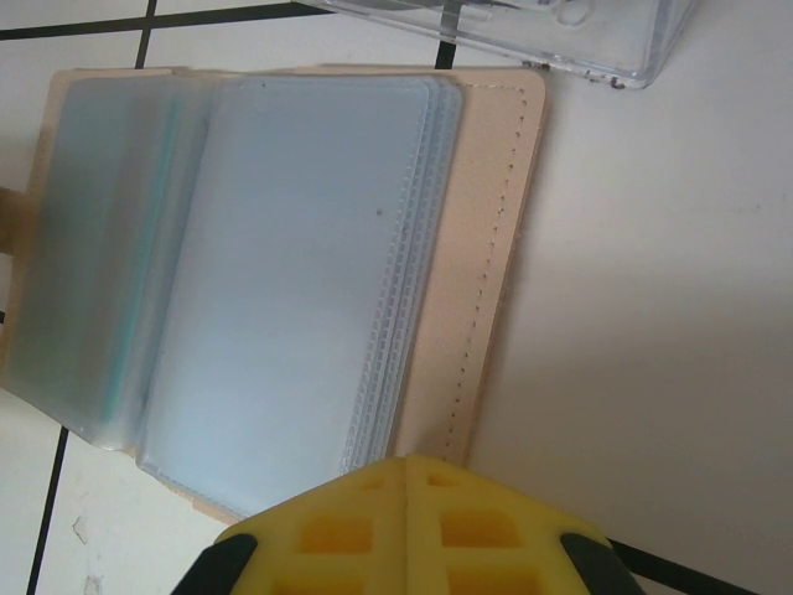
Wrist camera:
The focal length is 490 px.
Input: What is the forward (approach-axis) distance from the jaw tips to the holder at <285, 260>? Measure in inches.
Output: Approximately 1.2 in.
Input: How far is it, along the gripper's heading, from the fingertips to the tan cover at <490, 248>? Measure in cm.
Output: Approx. 1.9 cm.
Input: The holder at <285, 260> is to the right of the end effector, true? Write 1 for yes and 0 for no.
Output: 0
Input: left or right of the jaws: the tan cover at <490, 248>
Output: The answer is right.
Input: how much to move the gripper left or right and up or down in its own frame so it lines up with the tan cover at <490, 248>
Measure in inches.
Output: Shift 0.6 in right and 1.6 in up.
